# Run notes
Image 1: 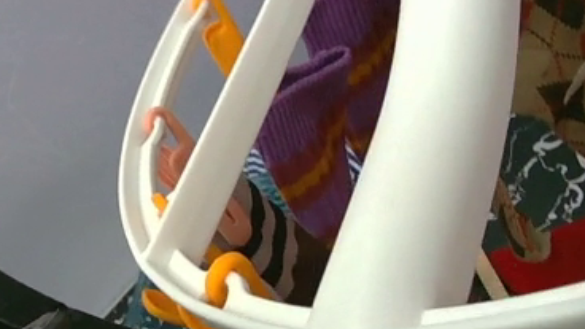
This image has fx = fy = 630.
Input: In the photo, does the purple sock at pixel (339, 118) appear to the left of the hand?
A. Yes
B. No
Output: B
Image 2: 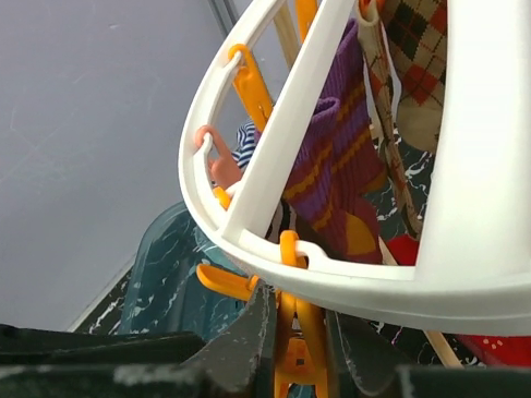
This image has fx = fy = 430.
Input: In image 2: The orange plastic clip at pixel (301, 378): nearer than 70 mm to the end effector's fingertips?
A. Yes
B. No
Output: A
